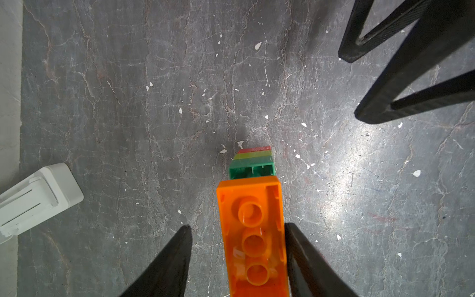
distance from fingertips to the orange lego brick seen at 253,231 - 1.7 cm
